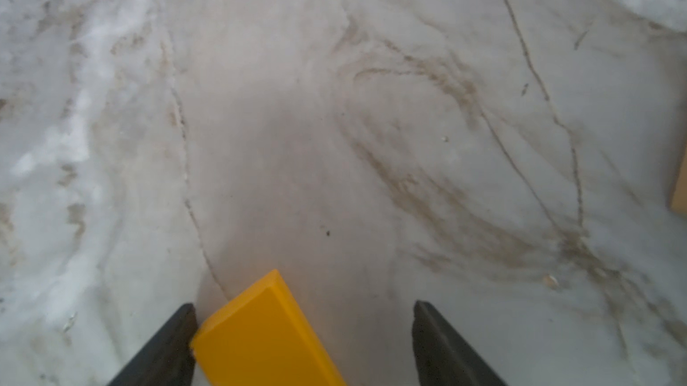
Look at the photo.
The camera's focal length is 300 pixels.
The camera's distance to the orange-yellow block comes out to 8.1 centimetres.
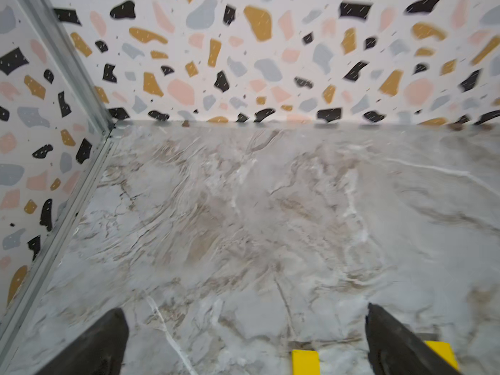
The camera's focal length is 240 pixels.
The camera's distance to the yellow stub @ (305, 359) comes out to 28.0 centimetres.
